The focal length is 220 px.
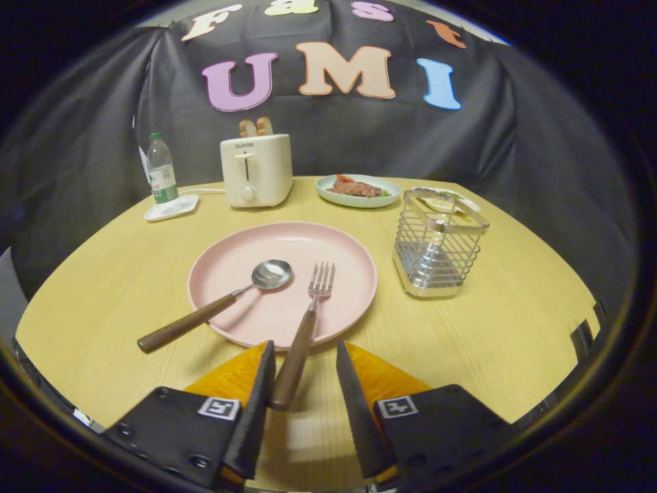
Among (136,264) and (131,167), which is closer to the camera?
(136,264)

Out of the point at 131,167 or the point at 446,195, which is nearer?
the point at 446,195

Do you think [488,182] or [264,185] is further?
[488,182]

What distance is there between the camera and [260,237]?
0.313 meters

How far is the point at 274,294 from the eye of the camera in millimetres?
233

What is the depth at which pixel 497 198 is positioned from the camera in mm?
815

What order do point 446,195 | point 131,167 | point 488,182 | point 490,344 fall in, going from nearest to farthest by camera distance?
point 490,344 < point 446,195 < point 131,167 < point 488,182

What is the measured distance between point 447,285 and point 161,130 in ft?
3.482

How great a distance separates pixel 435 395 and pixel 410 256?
0.192 m

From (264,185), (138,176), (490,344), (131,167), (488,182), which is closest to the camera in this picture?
(490,344)

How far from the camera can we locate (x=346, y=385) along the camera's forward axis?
9.8 cm

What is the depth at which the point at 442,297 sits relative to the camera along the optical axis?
0.236m

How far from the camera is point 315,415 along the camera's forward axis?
11.8 cm

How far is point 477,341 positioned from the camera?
6.82 inches

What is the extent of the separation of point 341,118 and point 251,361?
32.84 inches

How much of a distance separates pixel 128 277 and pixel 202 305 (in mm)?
180

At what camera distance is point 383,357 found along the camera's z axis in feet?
0.551

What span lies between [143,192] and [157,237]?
0.659 meters

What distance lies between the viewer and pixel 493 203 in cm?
83.3

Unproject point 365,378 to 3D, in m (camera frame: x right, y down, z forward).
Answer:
(0.020, 0.075, 0.092)

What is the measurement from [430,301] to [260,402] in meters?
0.217

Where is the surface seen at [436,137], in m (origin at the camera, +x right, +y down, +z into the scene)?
(0.427, -0.488, 0.699)

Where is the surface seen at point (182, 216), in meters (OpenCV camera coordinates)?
(-0.330, -0.084, 0.429)
